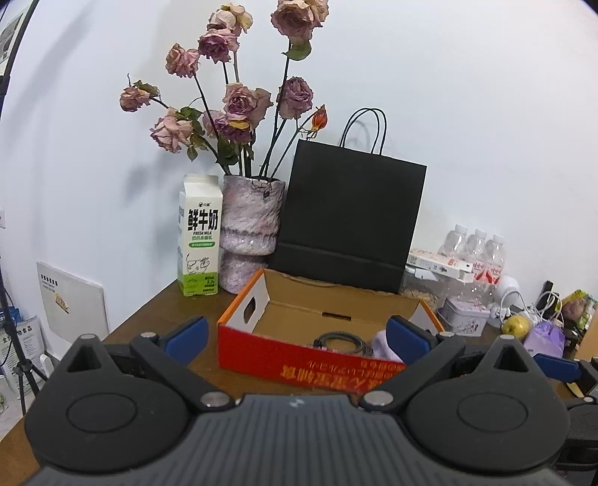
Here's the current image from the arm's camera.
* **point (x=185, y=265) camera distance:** 497 millimetres.
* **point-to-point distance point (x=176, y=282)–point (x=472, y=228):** 712 millimetres.
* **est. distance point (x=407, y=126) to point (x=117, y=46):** 867 millimetres.
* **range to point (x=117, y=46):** 542 millimetres.
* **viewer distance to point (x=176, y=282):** 563 millimetres.
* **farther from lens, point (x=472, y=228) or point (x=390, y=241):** Point (x=472, y=228).
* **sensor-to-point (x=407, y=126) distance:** 557 millimetres.
